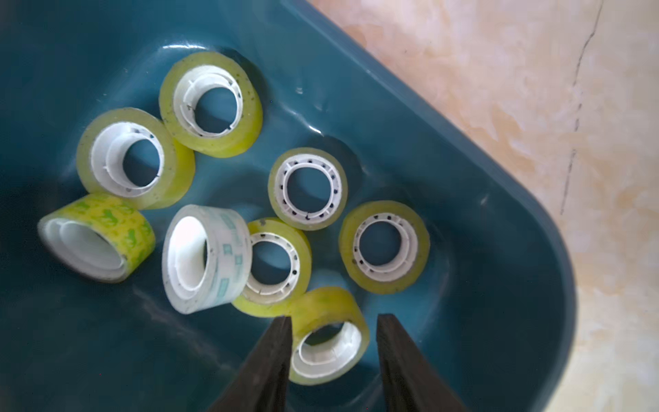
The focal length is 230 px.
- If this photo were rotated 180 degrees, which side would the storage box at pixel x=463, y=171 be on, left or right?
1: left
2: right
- 1
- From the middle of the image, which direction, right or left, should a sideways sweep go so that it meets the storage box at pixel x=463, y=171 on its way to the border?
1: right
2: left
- 1
